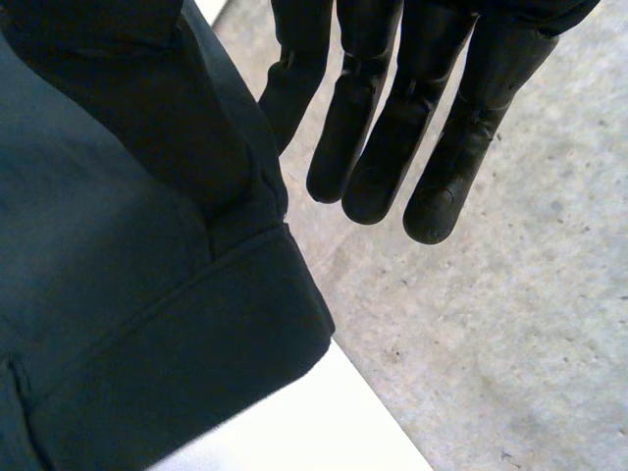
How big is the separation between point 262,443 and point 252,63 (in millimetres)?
718

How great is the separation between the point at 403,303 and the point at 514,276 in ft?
0.562

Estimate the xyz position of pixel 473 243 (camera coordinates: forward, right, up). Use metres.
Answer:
(0.584, 0.247, -0.017)

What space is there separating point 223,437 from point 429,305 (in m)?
0.367

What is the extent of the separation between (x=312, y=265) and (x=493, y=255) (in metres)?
0.311

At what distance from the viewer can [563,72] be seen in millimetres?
533

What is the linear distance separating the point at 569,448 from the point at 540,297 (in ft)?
0.659

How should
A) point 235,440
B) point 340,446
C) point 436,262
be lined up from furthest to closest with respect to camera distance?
point 436,262, point 340,446, point 235,440

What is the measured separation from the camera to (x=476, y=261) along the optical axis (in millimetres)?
581

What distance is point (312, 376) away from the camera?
1.862ft

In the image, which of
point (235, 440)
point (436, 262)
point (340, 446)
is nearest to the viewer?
point (235, 440)

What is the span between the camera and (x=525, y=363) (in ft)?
1.777

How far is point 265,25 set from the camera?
80.8cm

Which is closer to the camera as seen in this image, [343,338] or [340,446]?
[340,446]

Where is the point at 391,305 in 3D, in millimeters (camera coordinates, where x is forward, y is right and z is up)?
(645, 134, -122)

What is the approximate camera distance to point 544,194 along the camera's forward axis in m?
0.539

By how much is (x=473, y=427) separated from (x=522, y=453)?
0.068 m

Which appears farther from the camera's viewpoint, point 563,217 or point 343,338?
point 343,338

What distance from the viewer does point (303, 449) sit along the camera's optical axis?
17.69 inches

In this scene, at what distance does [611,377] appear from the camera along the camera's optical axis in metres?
0.492

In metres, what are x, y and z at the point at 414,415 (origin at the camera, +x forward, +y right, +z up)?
(0.617, 0.167, -0.294)

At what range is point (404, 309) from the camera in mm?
633

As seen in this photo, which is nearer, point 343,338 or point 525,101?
point 525,101
